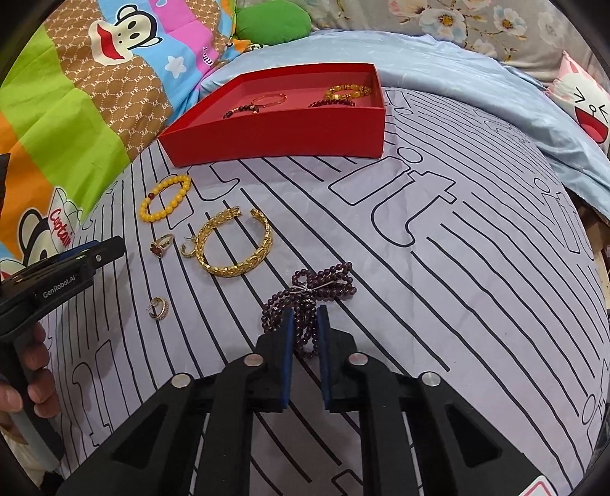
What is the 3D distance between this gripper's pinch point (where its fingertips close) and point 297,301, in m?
0.013

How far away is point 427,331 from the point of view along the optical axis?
0.112 meters

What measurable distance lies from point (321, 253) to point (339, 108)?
116 mm

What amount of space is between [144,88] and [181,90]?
10.1 cm

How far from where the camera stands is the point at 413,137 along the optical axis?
212 mm

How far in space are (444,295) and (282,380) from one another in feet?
0.343

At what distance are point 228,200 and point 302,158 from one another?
79 millimetres

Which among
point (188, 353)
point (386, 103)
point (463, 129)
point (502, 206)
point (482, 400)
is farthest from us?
point (386, 103)

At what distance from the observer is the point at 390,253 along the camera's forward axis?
142mm

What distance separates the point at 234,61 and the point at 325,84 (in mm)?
408

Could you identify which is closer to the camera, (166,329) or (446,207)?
(166,329)

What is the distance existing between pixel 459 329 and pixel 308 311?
0.088 meters

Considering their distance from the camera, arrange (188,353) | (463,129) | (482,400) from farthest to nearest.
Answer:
(463,129)
(188,353)
(482,400)

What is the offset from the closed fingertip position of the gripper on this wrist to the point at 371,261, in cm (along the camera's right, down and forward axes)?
(3.9, -3.4, 1.2)

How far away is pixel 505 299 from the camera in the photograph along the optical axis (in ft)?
0.360

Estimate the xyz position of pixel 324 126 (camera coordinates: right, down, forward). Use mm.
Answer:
(16, -109, 176)

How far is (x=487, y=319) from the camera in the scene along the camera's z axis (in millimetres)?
107

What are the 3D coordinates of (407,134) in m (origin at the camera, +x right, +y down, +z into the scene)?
(0.111, -0.134, 0.217)

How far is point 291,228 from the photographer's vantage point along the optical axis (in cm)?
16.4

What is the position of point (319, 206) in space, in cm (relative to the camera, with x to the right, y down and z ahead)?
(1.0, -3.7, 17.2)

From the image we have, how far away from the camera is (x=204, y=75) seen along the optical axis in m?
0.415

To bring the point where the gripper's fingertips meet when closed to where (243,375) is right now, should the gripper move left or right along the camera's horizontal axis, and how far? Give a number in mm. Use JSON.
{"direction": "left", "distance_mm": 21}

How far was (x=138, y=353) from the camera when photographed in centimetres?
12.6

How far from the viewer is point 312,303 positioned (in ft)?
0.428

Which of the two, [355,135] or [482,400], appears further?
[355,135]

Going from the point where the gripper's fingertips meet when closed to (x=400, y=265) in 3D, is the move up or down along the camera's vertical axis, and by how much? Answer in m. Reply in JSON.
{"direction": "up", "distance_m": 0.031}

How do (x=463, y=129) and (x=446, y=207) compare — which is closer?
(x=446, y=207)
